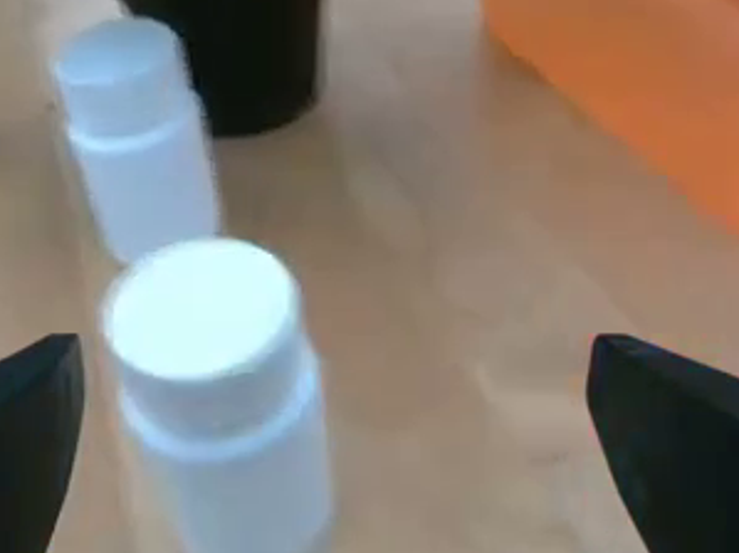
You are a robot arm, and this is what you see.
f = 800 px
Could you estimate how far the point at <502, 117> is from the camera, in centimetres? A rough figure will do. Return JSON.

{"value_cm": 30}

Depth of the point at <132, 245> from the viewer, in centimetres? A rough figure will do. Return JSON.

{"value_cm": 25}

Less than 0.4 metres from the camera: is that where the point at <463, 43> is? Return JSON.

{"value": true}

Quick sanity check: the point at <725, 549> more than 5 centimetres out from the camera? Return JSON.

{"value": true}

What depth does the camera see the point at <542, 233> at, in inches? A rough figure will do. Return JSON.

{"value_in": 10}

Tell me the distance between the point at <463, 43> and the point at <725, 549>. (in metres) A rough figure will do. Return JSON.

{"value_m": 0.29}

